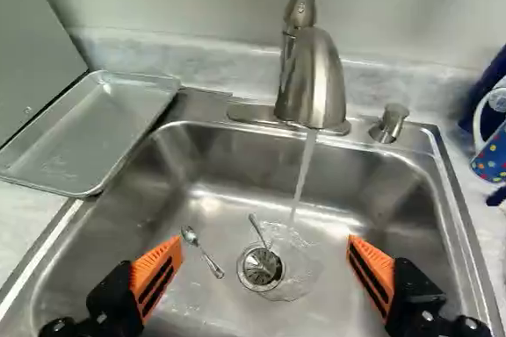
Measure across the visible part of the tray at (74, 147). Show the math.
Physical span: about 32.2 cm
Endpoints: (33, 187), (150, 75)
Span in the image = sqrt((150 - 33)^2 + (187 - 75)^2) = 162 px
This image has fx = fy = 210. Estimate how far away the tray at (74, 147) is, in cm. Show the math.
Depth = focal length * physical span / span in the image = 210 * 32.2 / 162 = 41.7 cm
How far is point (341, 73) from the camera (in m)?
0.181
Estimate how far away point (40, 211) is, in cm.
32.0
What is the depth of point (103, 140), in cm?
40.2
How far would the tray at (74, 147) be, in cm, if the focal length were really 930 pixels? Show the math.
Depth = focal length * physical span / span in the image = 930 * 32.2 / 162 = 184.9 cm
